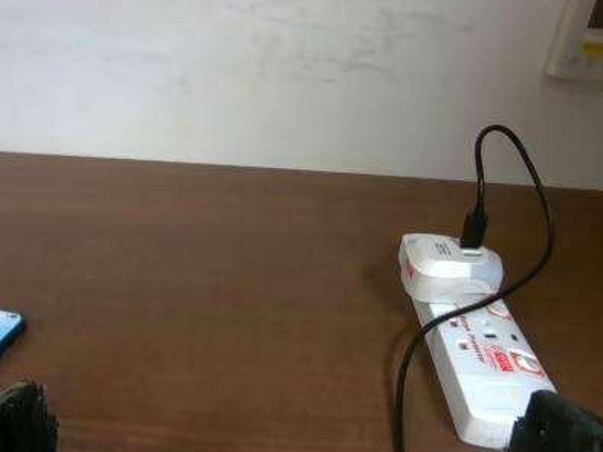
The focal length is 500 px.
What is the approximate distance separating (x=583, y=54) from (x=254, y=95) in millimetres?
375

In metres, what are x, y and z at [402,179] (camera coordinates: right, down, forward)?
(0.127, -0.059, 0.633)

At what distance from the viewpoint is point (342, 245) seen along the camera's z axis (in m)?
0.480

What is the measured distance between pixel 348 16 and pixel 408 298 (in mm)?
317

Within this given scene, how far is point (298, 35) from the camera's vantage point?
0.547 metres

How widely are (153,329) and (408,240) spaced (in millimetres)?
220

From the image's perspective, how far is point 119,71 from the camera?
21.95 inches

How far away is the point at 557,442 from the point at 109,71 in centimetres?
58.1

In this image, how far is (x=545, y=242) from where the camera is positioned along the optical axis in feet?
1.717

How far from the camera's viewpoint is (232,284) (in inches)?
16.04

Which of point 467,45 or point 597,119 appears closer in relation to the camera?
point 467,45

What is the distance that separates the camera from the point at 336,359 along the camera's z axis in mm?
344

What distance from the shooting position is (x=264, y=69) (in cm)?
56.4

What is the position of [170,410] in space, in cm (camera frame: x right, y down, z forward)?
(-7.9, 11.0, 29.3)

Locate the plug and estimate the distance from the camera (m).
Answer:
[449,258], 0.363 m

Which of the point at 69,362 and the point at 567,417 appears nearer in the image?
the point at 567,417

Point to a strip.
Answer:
(486, 371)

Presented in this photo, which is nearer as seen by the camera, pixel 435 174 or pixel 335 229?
pixel 335 229

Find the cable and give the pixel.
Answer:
(399, 393)

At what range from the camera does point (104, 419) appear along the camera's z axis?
0.283m
